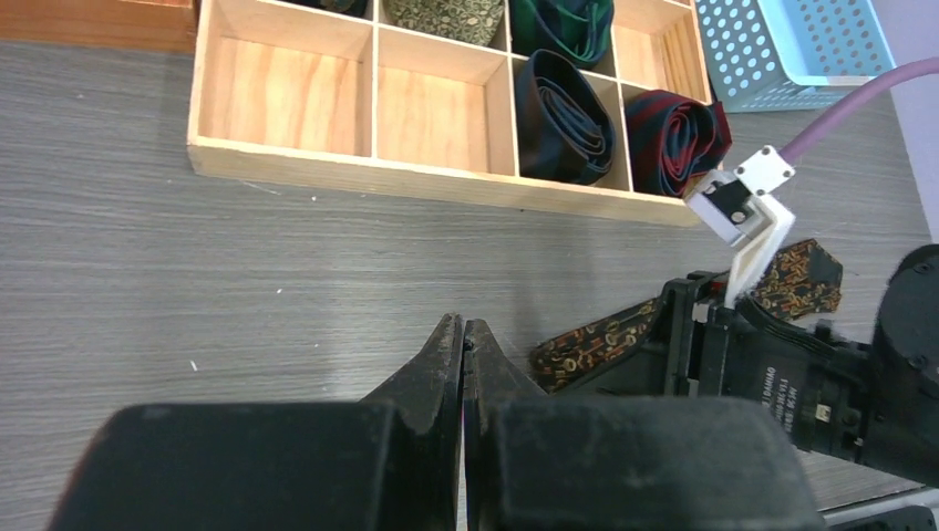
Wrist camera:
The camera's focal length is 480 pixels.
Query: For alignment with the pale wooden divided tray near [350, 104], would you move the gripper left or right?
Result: Left.
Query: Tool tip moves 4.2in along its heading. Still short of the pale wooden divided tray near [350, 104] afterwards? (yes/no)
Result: Yes.
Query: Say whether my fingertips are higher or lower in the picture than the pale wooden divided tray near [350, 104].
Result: Lower.
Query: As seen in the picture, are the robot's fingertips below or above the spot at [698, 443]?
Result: Above.
